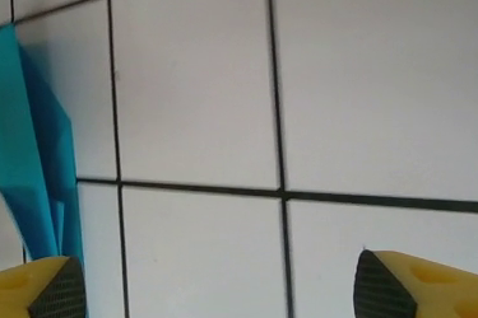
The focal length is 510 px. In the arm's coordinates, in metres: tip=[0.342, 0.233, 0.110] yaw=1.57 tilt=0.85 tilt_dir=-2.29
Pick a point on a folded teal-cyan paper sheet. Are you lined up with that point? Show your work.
Folded teal-cyan paper sheet: pixel (31, 153)
Going straight down, the gripper lands at: (410, 206)
Gap right in the image ≈ -0.204 m
Gap up in the image ≈ 0.013 m
Image right, in the arm's axes = (cos(yaw), sin(yaw)) = (cos(1.57), sin(1.57)) = (0.001, 1.000)
Image up, in the arm's axes = (-sin(yaw), cos(yaw)) = (-1.000, 0.001)
Move = gap right * image right + gap up * image up = -0.204 * (0.001, 1.000) + 0.013 * (-1.000, 0.001) = (-0.013, -0.204) m
Goal = tip + move = (0.342, 0.233) + (-0.013, -0.204) = (0.329, 0.029) m
Length of the move = sqrt((-0.013)^2 + (-0.204)^2) = 0.204 m
Lined up (within 0.02 m)? 0.204 >= 0.02, so no
